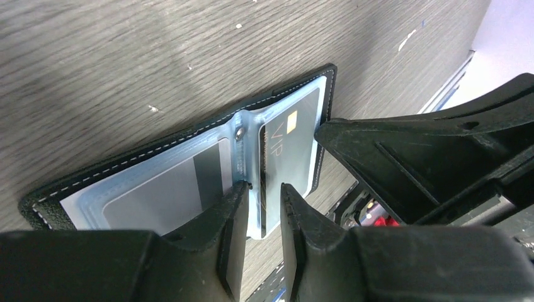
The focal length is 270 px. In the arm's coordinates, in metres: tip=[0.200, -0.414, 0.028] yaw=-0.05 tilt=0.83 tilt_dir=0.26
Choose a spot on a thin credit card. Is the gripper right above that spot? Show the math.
Thin credit card: at (288, 144)
Where the gripper would land: (257, 182)
Error right in the picture ~ 0.026 m
Error up in the picture ~ 0.012 m
Picture right, in the arm's axes = (cos(yaw), sin(yaw)) = (cos(-0.05), sin(-0.05)) = (0.999, -0.050)
Picture up, in the arm's axes = (-sin(yaw), cos(yaw)) = (0.050, 0.999)
Move = error right * picture right + error up * picture up = 0.026 * (0.999, -0.050) + 0.012 * (0.050, 0.999) = (0.027, 0.011) m
Target = tip + move = (0.200, -0.414) + (0.027, 0.011) = (0.227, -0.403) m
Length of the move = sqrt(0.027**2 + 0.011**2) = 0.029 m
Lined up (within 0.02 m)? 0.029 >= 0.02, so no
